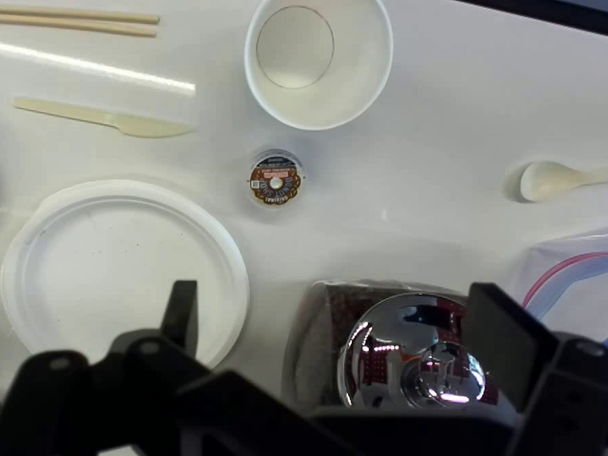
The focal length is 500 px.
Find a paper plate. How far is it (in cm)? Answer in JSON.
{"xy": [118, 237], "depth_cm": 45.4}
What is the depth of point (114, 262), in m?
0.46
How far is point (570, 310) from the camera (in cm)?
50.2
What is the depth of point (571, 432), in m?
0.08
